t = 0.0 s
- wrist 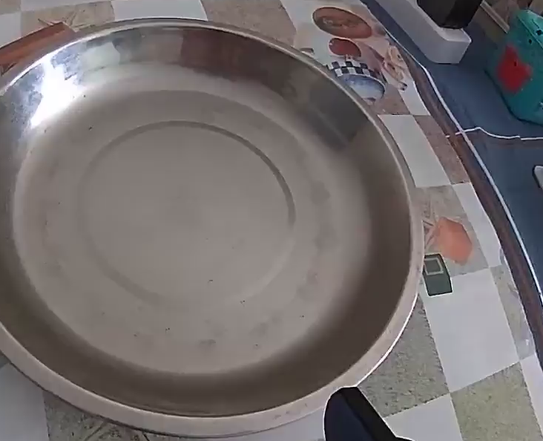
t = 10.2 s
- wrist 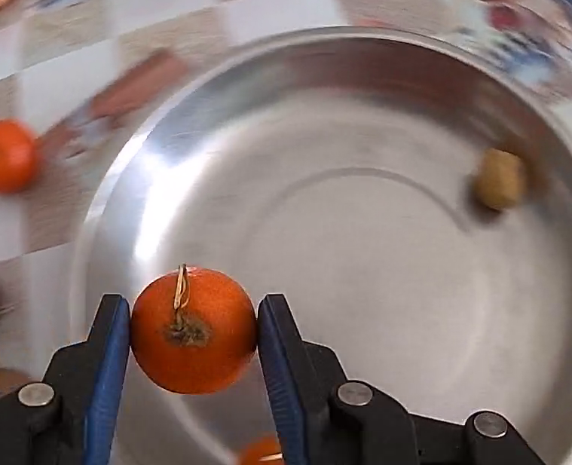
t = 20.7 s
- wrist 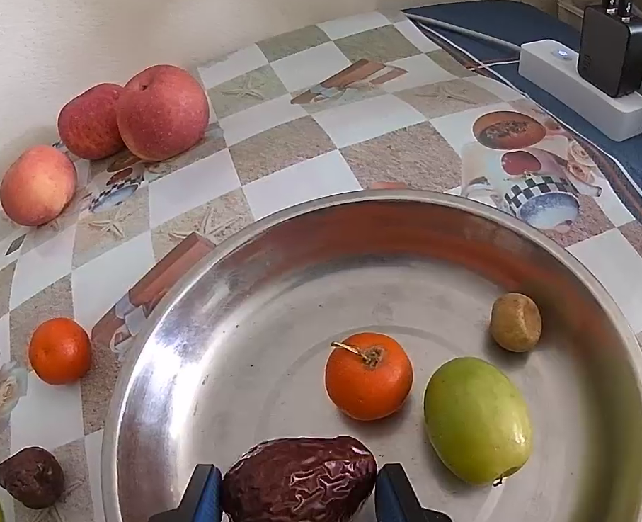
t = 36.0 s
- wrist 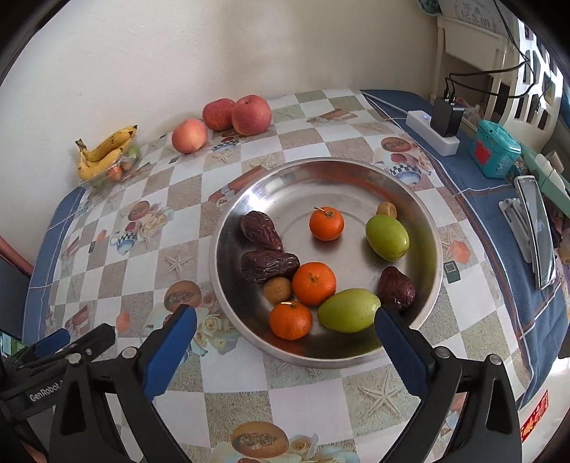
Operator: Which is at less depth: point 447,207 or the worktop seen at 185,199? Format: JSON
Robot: {"result": "point 447,207"}
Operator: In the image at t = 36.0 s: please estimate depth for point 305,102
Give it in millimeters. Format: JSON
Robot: {"result_mm": 404}
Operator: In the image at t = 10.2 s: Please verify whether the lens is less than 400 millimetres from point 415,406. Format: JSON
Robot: {"result": true}
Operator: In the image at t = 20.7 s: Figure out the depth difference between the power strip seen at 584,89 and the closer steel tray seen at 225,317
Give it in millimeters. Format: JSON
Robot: {"result_mm": 63}
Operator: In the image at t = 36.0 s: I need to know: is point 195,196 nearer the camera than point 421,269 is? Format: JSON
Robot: {"result": false}
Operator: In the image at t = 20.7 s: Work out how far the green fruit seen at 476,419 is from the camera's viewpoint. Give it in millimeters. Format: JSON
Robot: {"result_mm": 138}
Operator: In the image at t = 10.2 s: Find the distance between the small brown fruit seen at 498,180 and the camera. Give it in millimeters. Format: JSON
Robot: {"result_mm": 190}
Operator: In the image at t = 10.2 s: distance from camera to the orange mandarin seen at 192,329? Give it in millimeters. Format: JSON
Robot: {"result_mm": 114}
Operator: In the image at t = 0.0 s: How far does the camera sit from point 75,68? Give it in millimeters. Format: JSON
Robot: {"result_mm": 233}
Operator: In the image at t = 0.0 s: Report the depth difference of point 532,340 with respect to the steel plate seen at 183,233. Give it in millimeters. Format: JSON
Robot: {"result_mm": 34}
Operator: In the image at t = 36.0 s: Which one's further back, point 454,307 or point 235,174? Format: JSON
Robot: {"result": "point 235,174"}
